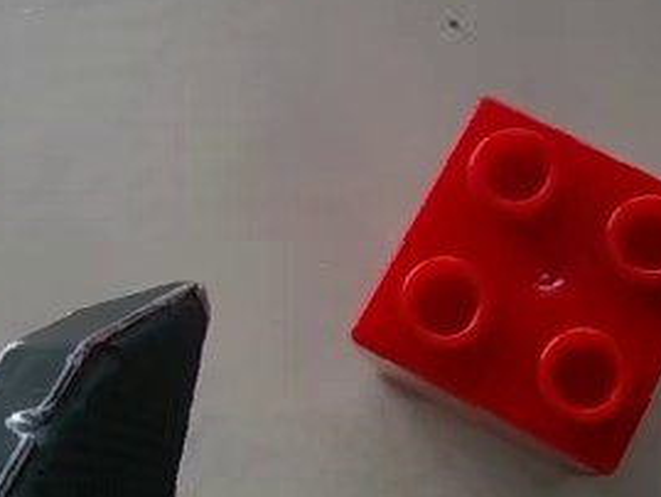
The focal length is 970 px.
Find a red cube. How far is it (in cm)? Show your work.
Position in the image: (534, 298)
Endpoints: (480, 411), (603, 156)
Span in pixels = sqrt((603 - 480)^2 + (411 - 156)^2) = 283 px
Real span ≈ 3.1 cm
Distance from the camera = focal length * real span / span in pixels = 970 * 3.1 / 283 = 10.6 cm
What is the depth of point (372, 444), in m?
0.127
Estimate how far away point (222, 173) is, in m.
0.137
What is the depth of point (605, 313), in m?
0.104
